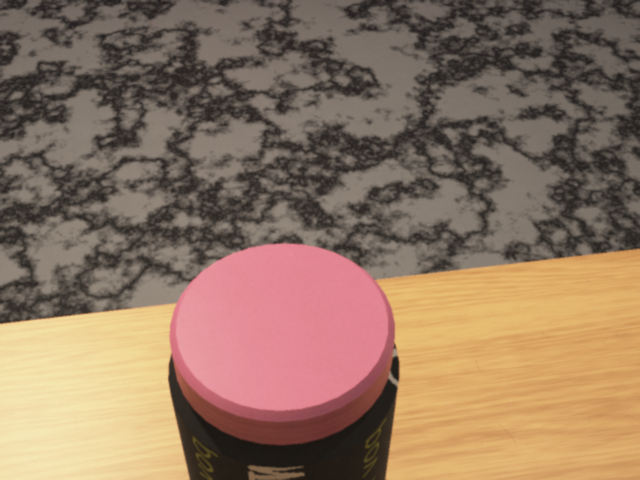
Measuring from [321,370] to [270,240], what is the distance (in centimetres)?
104.9

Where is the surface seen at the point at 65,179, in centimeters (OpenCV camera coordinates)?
(-43.8, -10.4, 134.7)

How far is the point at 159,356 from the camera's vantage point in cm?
33.9

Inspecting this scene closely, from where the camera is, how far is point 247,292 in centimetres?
22.0

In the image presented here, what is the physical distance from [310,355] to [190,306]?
1.46 inches

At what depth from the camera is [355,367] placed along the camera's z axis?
0.203m

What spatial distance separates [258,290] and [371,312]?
0.107 feet

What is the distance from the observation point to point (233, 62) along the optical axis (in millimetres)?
1608

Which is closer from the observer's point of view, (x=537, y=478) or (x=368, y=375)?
(x=368, y=375)

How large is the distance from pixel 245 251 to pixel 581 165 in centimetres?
125.8

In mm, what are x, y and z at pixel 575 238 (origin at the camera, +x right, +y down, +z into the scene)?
(410, -2, 1256)

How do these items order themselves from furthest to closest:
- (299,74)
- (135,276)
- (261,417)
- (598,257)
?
(299,74), (135,276), (598,257), (261,417)

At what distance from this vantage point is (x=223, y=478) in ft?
0.712

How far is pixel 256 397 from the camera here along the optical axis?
7.72 inches

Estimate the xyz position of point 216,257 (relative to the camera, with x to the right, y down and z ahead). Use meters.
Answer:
(-0.161, 0.027, 1.220)

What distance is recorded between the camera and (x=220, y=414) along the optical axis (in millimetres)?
198

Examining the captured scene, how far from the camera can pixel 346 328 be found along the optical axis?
0.694ft

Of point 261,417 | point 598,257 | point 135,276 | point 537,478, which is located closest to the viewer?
point 261,417

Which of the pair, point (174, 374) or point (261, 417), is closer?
point (261, 417)

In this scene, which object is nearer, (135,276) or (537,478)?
(537,478)

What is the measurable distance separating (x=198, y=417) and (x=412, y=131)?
1280 millimetres

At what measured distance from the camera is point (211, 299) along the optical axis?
219 millimetres
